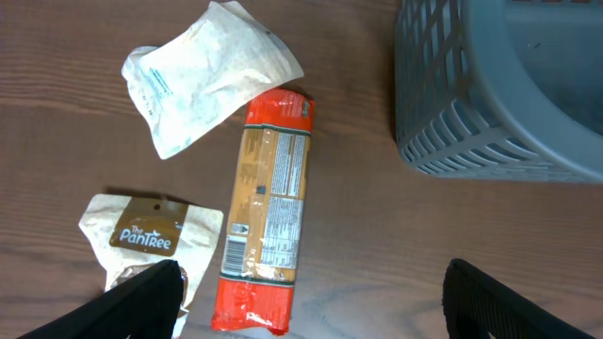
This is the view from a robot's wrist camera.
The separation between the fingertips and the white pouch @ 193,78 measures 34 cm.
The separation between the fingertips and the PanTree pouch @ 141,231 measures 31 cm.
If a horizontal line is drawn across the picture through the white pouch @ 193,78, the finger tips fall below it.
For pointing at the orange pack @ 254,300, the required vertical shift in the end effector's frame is down.
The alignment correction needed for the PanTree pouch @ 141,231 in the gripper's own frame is 18 cm to the left and 14 cm down.
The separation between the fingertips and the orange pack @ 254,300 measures 28 cm.
